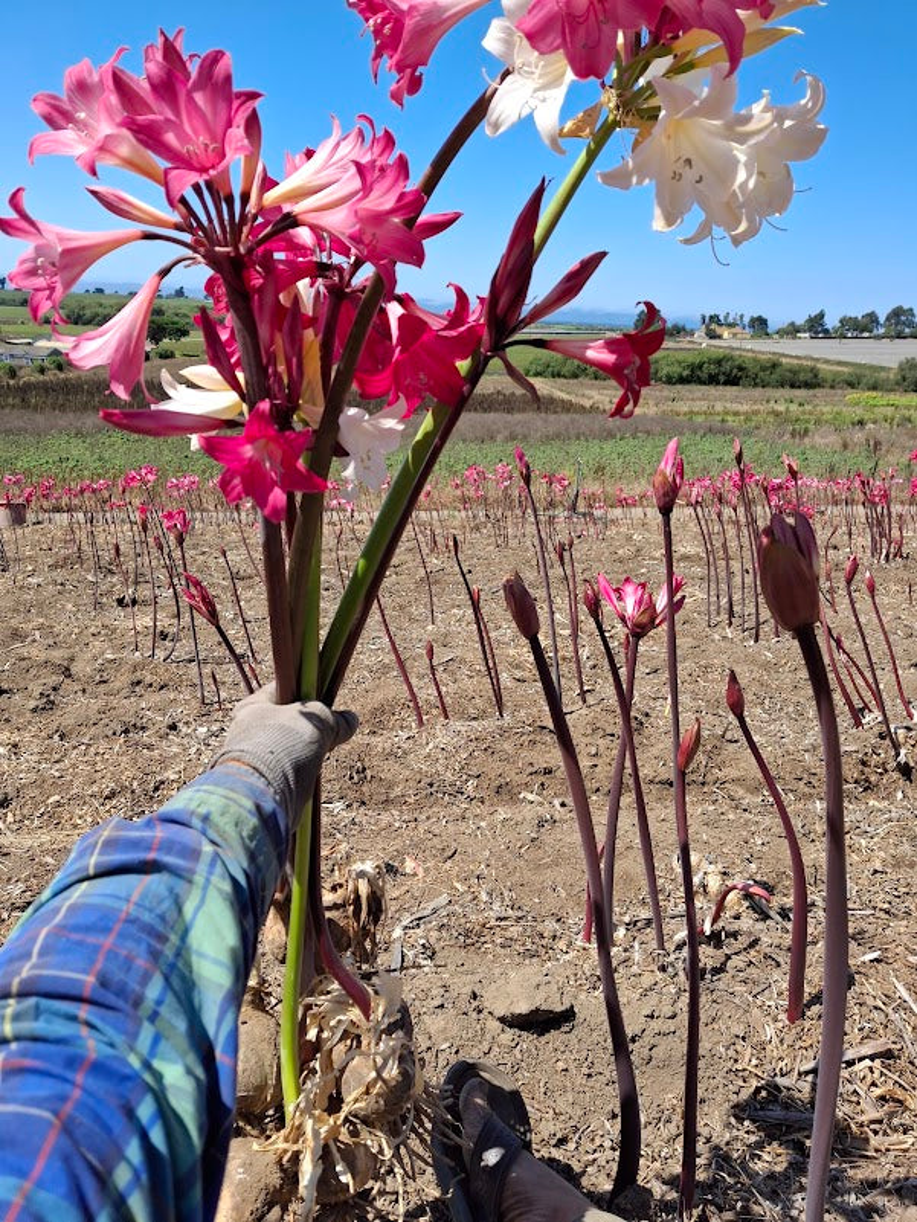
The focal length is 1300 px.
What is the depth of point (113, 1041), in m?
0.740
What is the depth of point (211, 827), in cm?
85.8
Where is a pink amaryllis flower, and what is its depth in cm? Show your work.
Location: (356, 199)
Edge pixels: (287, 157), (421, 240)
Size in the image = sqrt((421 - 287)^2 + (240 - 157)^2) = 158 px
Actual size ≈ 9.9 cm
Depth = focal length * actual size / size in the image = 1300 * 9.9 / 158 = 81.5 cm
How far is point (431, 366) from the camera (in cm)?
88.5
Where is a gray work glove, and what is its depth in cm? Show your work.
Location: (284, 743)
Edge pixels: (226, 736), (351, 737)
Size in the image = sqrt((351 - 226)^2 + (737 - 736)^2) = 125 px
Actual size ≈ 9.1 cm
Depth = focal length * actual size / size in the image = 1300 * 9.1 / 125 = 94.6 cm
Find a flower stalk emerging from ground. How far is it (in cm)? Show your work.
Location: (595, 888)
Edge pixels: (518, 577), (632, 1181)
Size in the image = sqrt((632 - 518)^2 + (1181 - 577)^2) = 615 px
Actual size ≈ 57.7 cm
Depth = focal length * actual size / size in the image = 1300 * 57.7 / 615 = 122.0 cm
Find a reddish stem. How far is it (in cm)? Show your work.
Location: (833, 937)
Edge pixels: (810, 626), (820, 1221)
Size in the image = sqrt((820 - 810)^2 + (1221 - 626)^2) = 595 px
Actual size ≈ 43.2 cm
Depth = focal length * actual size / size in the image = 1300 * 43.2 / 595 = 94.4 cm
